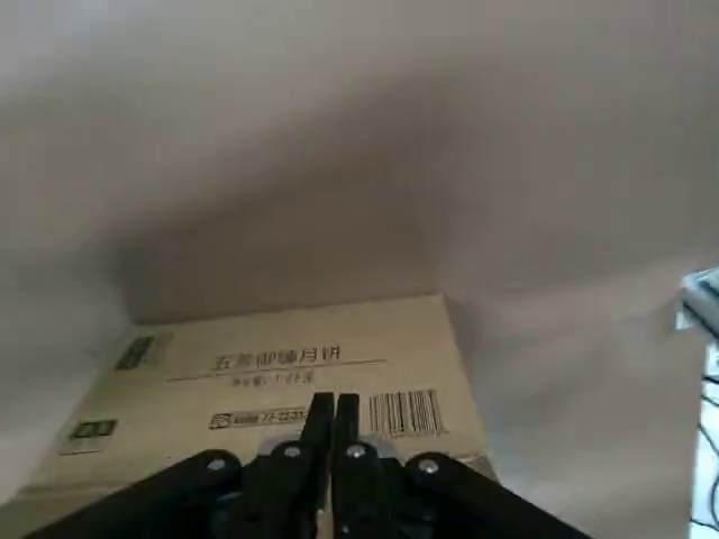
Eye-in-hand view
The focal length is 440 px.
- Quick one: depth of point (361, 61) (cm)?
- The distance between the lens and point (361, 61) is 33.9 cm.
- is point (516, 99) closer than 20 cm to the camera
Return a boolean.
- false
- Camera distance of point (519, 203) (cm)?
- Looking through the camera, point (519, 203) is about 40.4 cm away.
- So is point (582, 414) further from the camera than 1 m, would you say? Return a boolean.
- false
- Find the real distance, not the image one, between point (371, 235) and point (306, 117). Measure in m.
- As the crow flies, point (371, 235) to point (306, 117) is 0.122 m.
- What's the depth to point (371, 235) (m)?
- Along the camera's viewing axis, point (371, 235) is 0.417 m out.
